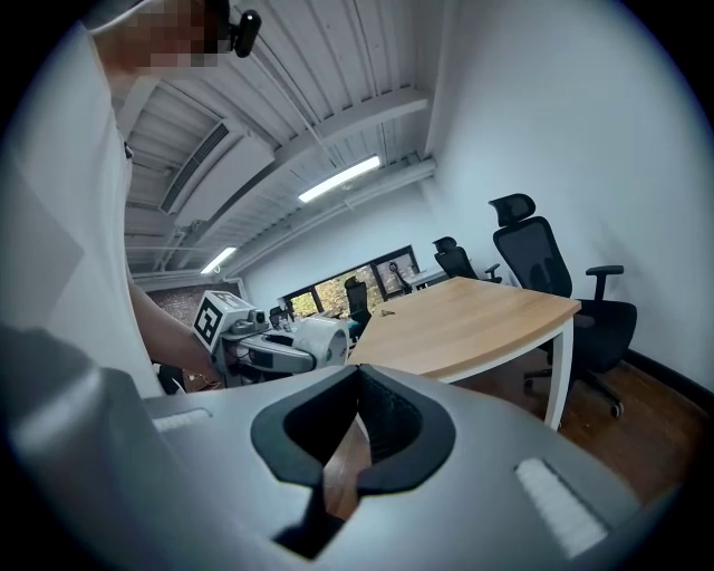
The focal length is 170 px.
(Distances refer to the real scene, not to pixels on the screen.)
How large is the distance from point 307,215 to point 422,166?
214.0cm

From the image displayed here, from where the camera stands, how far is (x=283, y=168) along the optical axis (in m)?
1.708

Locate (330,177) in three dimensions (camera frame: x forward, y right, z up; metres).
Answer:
(1.861, -0.349, 1.305)

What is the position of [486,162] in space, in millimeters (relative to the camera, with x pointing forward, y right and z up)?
(1201, 1246, 1192)

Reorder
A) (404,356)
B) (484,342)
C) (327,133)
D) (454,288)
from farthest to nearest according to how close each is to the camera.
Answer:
(327,133), (454,288), (404,356), (484,342)

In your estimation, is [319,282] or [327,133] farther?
[319,282]

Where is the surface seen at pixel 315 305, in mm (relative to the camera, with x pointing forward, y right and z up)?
(4015, -1071, -509)

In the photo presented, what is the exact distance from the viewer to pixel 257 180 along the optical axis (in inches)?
68.67

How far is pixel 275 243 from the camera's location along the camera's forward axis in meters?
3.174

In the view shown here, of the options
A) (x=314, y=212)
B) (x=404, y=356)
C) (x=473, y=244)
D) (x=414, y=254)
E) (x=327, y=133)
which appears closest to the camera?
(x=404, y=356)

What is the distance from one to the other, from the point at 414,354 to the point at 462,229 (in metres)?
2.580

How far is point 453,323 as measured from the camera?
600 mm

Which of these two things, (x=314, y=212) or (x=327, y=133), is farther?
(x=314, y=212)

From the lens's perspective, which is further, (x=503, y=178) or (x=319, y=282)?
(x=319, y=282)

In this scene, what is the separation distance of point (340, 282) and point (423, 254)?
1.861m

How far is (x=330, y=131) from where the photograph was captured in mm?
1478

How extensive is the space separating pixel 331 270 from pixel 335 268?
9.3 cm

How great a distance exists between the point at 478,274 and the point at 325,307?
3.239 metres

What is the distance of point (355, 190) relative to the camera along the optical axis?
2.661 m

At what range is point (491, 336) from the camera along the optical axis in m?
0.410

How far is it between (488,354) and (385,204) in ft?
10.912

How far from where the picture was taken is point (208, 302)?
0.188 meters

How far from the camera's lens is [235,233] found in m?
3.024
